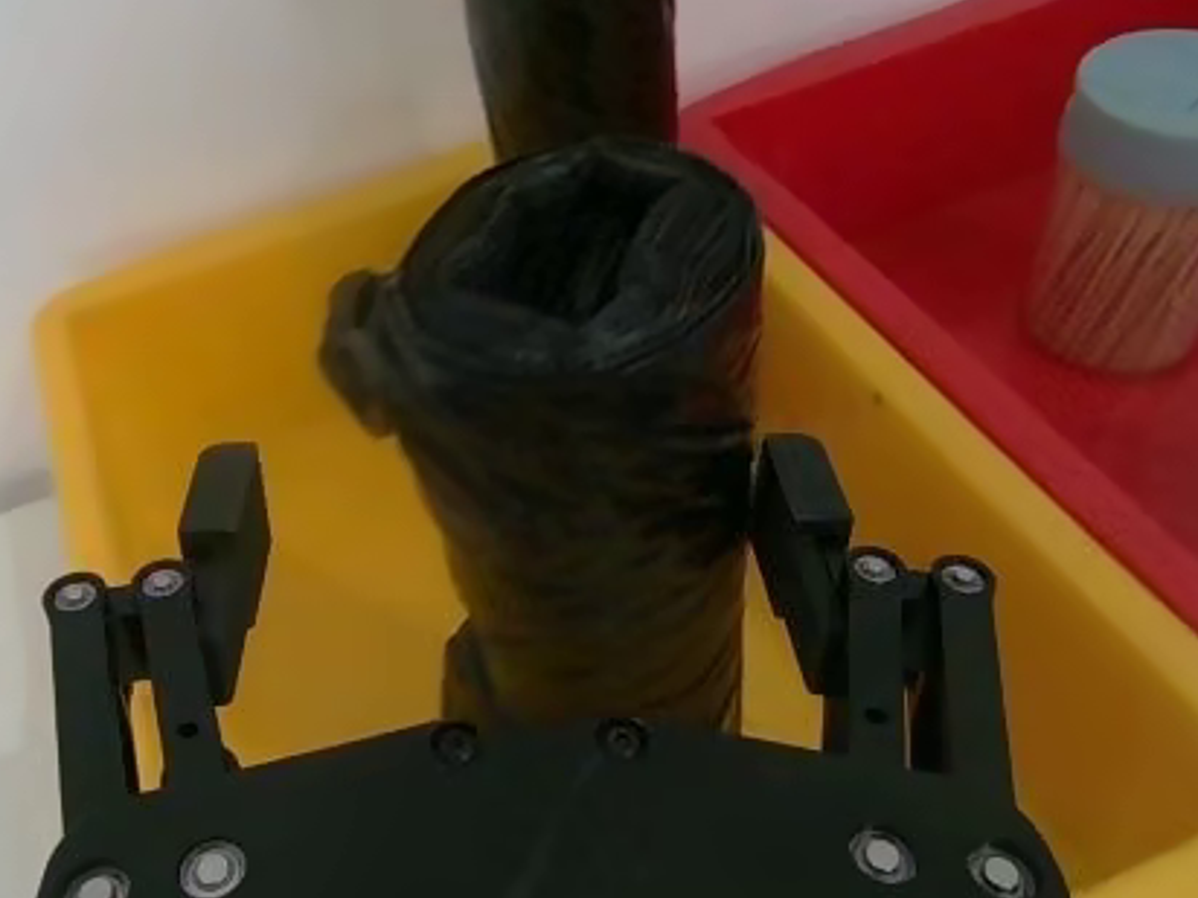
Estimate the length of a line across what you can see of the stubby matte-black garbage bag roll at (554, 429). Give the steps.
Actual size ≈ 5.4 cm
Edges: (368, 424), (751, 436)
Size in pixels = √((751 - 368)² + (436 - 424)²) = 383 px
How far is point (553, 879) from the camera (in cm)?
10.1
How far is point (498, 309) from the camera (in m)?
0.13
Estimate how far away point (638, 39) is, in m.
0.22
